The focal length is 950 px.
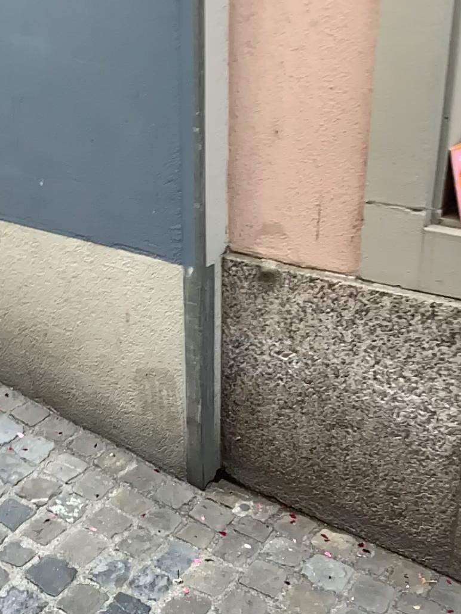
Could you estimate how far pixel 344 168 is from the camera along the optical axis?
2016 mm

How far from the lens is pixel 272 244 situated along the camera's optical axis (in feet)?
7.10

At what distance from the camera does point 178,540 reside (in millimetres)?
2225

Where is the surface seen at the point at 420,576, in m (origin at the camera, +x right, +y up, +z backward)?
(0.44, -0.62, -2.19)

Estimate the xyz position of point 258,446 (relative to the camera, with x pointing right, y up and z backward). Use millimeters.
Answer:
(70, -345, -2348)

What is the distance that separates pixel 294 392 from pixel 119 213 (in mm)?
589

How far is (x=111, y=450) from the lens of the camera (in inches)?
97.6

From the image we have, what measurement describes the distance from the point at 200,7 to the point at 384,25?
0.39 meters

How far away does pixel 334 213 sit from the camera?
6.76 feet

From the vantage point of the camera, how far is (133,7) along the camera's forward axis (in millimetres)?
2017

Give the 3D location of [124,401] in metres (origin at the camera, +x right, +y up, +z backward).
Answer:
(-0.27, -0.24, -2.44)

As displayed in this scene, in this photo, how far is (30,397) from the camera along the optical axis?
2.63m

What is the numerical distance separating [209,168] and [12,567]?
99 centimetres

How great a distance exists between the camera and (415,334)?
2.04 m

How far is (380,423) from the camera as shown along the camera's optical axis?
7.06 ft
